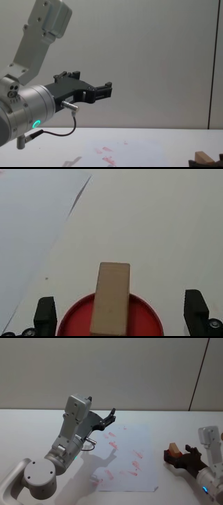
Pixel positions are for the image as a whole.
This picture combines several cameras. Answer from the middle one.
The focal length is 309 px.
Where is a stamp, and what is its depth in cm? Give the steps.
Location: (110, 298)
Edges: (92, 310), (128, 312)
Span in pixels = sqrt((128 - 92)^2 + (312 - 310)^2) = 36 px
Physical span: about 1.8 cm
Distance = focal length * physical span / span in pixels = 309 * 1.8 / 36 = 15.5 cm
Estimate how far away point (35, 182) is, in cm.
30.4
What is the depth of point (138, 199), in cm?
28.3
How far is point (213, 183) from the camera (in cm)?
29.2
